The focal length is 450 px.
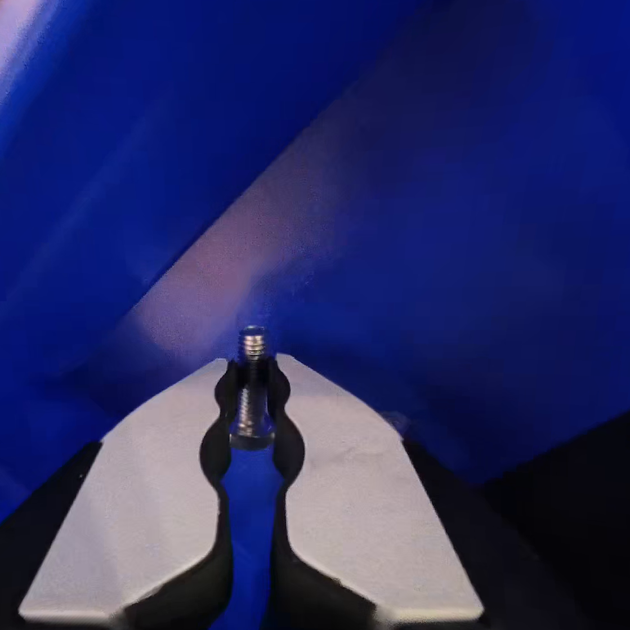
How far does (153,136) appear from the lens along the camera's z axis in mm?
81

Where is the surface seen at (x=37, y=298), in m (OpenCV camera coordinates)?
(-0.062, -0.003, 0.095)

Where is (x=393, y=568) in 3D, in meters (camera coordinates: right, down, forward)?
(0.012, 0.039, 0.065)

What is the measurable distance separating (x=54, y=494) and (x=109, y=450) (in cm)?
1.4

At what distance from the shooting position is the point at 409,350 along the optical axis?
158mm

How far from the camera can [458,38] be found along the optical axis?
0.445 feet

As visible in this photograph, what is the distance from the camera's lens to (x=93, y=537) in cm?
6.3

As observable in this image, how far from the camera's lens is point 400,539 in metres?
0.07

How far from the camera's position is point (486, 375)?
15.8 centimetres

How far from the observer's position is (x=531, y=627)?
5.8 centimetres

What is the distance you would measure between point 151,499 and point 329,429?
1.55 inches

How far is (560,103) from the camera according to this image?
13.8 centimetres

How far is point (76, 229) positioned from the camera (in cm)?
8.5

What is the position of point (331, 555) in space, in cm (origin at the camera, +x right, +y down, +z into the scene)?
(0.2, 3.8, 6.5)
